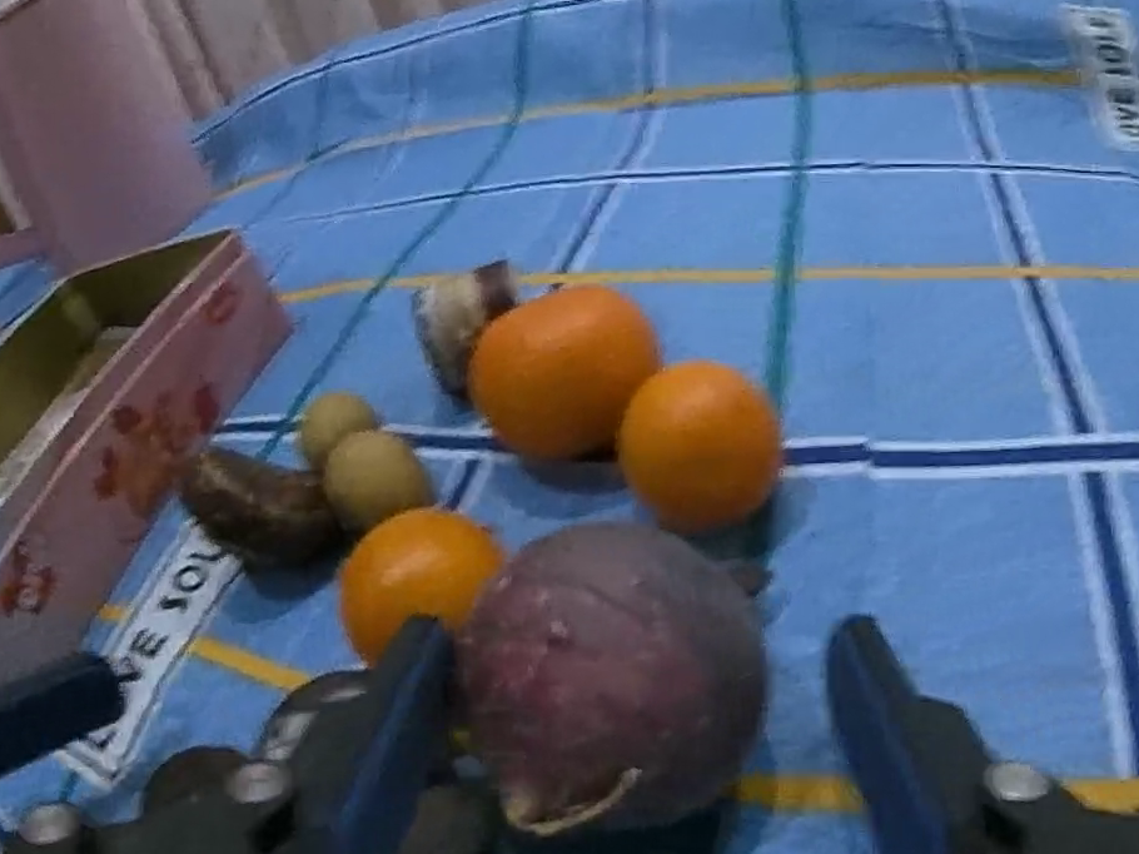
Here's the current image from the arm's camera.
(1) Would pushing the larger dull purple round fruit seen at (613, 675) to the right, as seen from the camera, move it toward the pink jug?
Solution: no
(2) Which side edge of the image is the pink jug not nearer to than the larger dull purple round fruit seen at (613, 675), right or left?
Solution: right
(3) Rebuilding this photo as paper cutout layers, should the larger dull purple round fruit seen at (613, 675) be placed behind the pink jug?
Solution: no
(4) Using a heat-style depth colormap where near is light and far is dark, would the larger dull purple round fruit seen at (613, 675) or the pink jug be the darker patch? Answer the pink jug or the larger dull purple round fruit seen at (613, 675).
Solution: the pink jug
